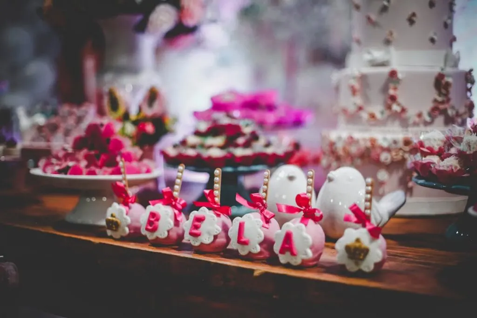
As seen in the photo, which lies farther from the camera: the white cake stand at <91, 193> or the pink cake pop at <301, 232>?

The white cake stand

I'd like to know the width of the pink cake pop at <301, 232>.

6.2 cm

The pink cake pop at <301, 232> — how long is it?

12.8 cm

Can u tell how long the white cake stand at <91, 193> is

22.0 cm

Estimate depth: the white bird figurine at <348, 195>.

119.7 cm

